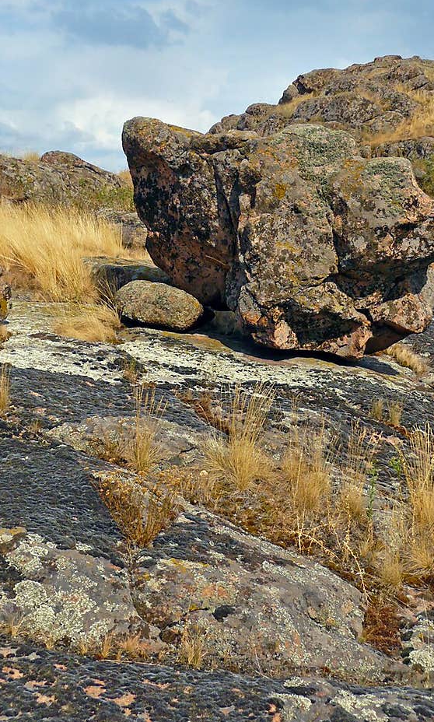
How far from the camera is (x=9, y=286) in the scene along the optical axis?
8246 mm

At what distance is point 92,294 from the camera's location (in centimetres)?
832

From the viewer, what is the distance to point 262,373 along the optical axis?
254 inches

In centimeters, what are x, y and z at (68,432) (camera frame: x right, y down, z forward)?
(-106, 50, 469)

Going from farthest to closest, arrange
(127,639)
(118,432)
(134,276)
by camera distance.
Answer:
1. (134,276)
2. (118,432)
3. (127,639)

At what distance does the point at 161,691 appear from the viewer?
259 cm

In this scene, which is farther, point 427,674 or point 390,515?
point 390,515

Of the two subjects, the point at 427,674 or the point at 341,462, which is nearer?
the point at 427,674

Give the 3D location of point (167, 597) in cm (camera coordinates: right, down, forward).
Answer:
(-24, 112, 325)

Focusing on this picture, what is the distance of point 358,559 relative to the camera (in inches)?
153

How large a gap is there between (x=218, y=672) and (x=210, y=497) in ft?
4.72

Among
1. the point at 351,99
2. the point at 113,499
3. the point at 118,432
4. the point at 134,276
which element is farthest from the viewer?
the point at 351,99

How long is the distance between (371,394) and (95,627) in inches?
159

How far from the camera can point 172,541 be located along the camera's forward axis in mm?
3641

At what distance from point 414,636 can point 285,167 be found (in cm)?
464

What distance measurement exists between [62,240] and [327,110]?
22547 millimetres

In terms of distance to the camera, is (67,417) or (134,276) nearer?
(67,417)

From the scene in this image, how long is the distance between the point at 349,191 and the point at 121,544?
4.29 metres

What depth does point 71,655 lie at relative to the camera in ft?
9.11

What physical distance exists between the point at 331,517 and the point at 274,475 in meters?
0.56

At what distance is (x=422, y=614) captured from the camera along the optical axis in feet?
11.6

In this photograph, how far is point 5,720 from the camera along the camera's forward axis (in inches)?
89.6

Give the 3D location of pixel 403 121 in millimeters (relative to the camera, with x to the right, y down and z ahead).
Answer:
(7918, -10172, 26925)
